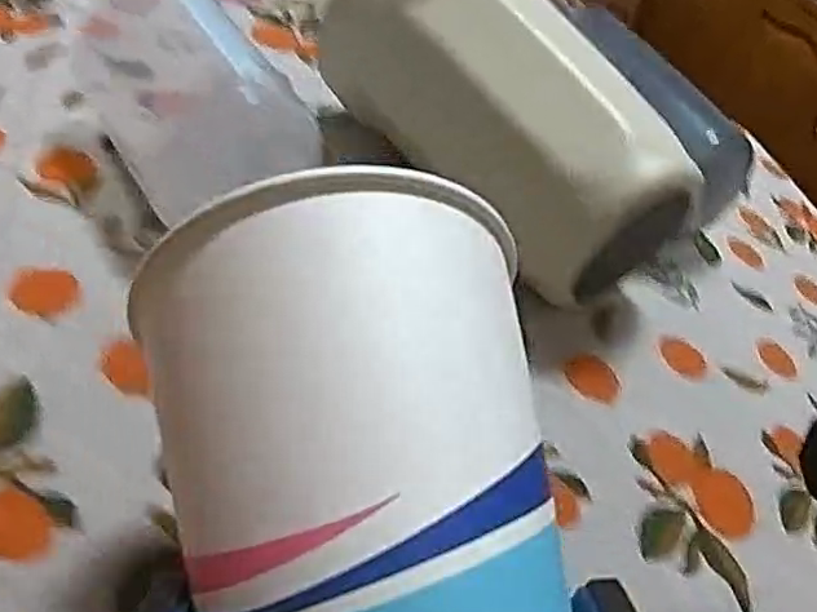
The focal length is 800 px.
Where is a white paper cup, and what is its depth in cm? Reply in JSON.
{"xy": [331, 335], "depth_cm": 10.3}
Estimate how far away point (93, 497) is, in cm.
17.2
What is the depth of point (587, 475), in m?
0.226
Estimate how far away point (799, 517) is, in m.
0.244
